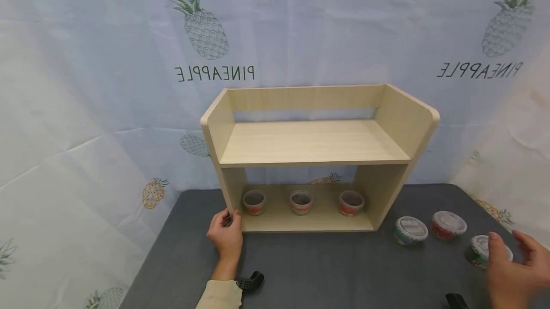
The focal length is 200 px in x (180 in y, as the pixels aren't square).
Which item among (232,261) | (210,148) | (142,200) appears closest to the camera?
(210,148)

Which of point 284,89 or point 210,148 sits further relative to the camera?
point 284,89

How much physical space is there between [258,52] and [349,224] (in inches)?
22.23

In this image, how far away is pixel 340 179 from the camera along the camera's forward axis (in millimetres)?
710

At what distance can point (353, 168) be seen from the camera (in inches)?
27.23

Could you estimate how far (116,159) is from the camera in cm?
58.9

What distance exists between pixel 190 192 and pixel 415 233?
0.708 meters

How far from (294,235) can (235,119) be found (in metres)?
0.410

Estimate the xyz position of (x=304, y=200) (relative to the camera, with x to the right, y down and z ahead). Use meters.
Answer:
(0.087, 0.155, 0.592)

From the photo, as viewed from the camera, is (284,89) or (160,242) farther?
(160,242)

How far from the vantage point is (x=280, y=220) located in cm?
60.4

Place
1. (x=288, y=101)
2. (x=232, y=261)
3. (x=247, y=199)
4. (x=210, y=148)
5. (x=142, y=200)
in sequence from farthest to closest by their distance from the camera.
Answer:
(x=142, y=200) → (x=247, y=199) → (x=288, y=101) → (x=232, y=261) → (x=210, y=148)

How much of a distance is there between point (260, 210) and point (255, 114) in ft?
1.037

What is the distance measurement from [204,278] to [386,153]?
1.769ft

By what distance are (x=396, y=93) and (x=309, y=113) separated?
0.202 metres

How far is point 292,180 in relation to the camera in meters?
0.728

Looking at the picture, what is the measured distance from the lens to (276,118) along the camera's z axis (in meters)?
0.550

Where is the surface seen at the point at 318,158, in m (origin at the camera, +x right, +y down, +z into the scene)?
(0.085, 0.009, 0.388)

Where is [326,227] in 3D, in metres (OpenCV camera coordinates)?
(0.152, 0.240, 0.581)

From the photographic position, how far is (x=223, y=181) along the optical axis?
42.9 centimetres

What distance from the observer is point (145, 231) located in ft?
2.151

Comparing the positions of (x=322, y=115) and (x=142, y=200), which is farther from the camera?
(x=142, y=200)

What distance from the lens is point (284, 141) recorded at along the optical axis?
0.448 metres
